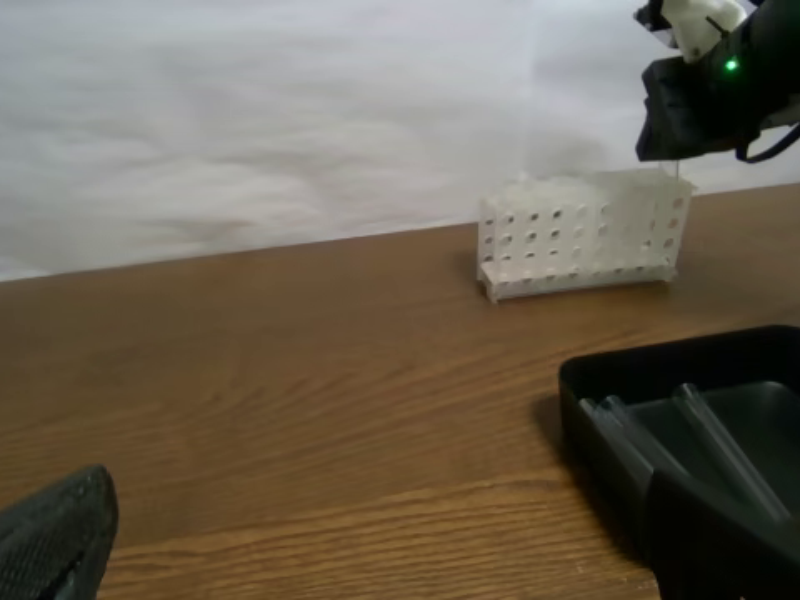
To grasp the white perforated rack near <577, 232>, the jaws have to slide right.
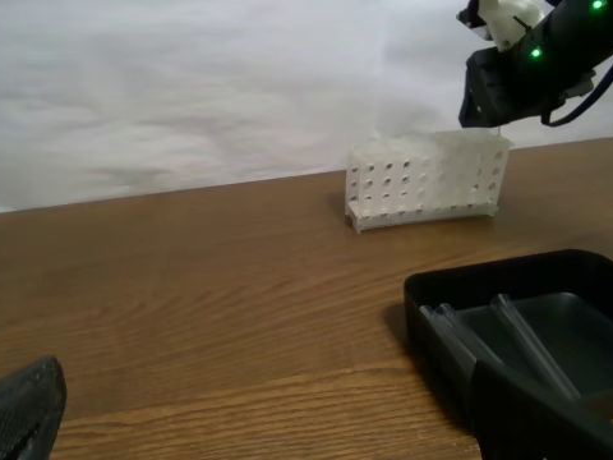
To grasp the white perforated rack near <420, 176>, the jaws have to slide right.
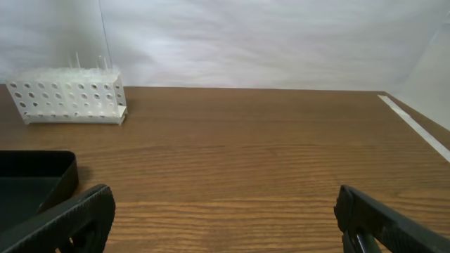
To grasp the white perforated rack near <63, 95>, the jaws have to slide left.
